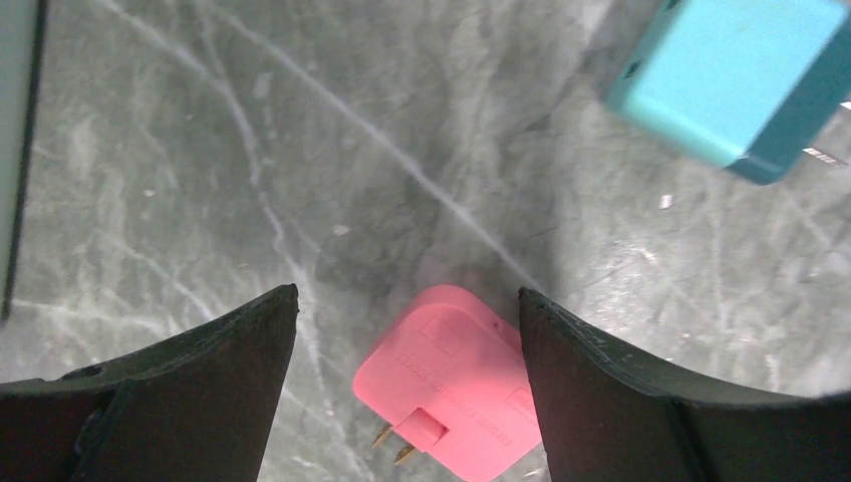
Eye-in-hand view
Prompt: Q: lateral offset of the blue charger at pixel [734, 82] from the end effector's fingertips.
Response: It's 7.9 centimeters right.

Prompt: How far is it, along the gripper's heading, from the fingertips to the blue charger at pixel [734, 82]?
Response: I'd say 1.3 centimeters.

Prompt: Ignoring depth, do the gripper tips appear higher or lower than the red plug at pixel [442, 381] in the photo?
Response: The gripper tips are higher in the photo.

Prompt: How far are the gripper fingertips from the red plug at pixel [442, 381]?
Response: Something like 3.1 centimeters.

